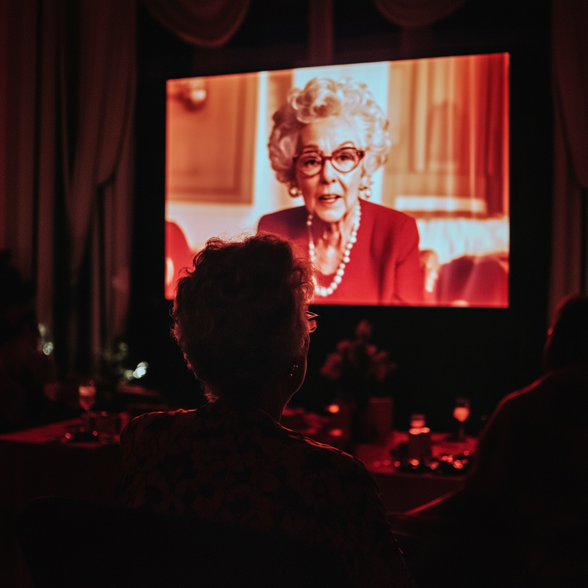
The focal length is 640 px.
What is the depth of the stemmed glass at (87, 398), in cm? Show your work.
Edge pixels: (88, 382), (88, 413)
True size ≈ 13.5 cm
Size in the image = 413 - 382 = 31 px
Depth = focal length * true size / size in the image = 640 * 13.5 / 31 = 278.7 cm
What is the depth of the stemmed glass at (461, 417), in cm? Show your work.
Edge pixels: (466, 398), (458, 440)
True size ≈ 17.7 cm
Size in the image = sqrt((466 - 458)^2 + (440 - 398)^2) = 43 px
Depth = focal length * true size / size in the image = 640 * 17.7 / 43 = 263.4 cm
